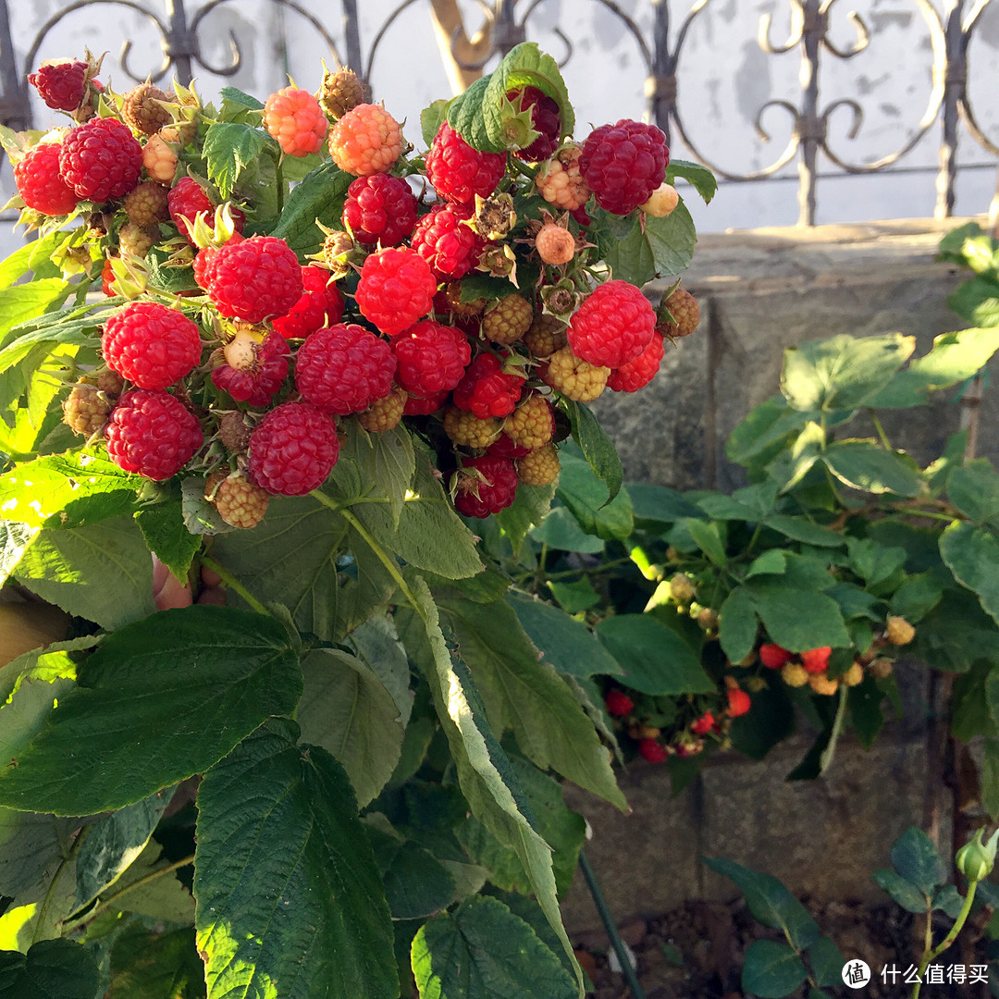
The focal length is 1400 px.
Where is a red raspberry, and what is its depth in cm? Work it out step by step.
Location: (344, 369)
Edges: (295, 376), (395, 362)
Apparent span = √((395 - 295)² + (376 - 362)²) = 101 px
Physical span ≈ 1.8 cm
Distance = focal length · physical span / apparent span = 1400 · 1.8 / 101 = 25.0 cm
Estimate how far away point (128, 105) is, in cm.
28.4
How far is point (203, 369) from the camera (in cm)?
25.7
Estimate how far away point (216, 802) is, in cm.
27.9
